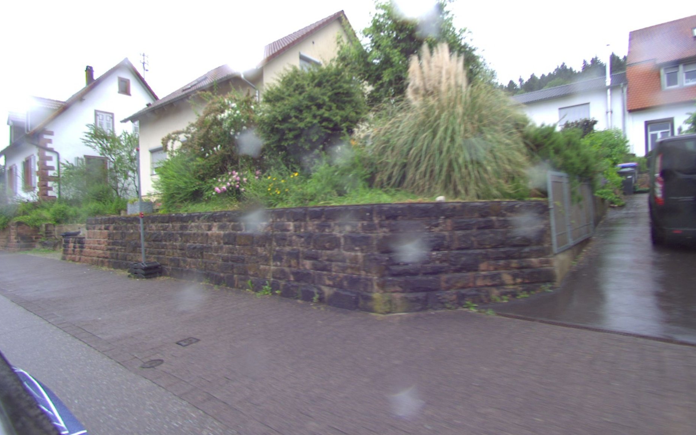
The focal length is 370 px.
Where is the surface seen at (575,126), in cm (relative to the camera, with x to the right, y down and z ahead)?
(454, -177, 751)

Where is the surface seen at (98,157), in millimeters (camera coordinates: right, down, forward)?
(-15713, -3637, 23431)

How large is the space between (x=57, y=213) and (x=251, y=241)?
16.3m

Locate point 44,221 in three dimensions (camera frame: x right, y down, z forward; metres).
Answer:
(-14.16, 0.19, 17.36)

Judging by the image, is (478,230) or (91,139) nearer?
(478,230)

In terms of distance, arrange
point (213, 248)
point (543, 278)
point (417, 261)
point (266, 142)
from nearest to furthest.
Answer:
point (417, 261), point (543, 278), point (213, 248), point (266, 142)

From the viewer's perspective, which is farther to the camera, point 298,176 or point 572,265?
point 298,176

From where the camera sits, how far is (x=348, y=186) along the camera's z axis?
22.0 ft

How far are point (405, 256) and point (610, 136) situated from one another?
529cm

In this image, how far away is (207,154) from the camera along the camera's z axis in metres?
8.85

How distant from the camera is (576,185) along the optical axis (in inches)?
252

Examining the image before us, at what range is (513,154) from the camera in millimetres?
6008

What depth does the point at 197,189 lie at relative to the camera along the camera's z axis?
382 inches

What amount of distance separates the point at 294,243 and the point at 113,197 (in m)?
19.2

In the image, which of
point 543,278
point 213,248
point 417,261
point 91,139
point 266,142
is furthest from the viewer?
point 91,139

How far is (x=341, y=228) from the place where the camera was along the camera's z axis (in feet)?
17.9

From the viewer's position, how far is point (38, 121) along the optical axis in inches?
895

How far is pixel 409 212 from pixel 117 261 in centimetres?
878

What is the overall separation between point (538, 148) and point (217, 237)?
6.11 m

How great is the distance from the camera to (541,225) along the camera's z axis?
552 centimetres

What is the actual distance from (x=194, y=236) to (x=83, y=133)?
67.1 ft

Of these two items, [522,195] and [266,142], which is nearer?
[522,195]

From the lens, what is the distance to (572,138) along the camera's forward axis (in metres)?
6.90
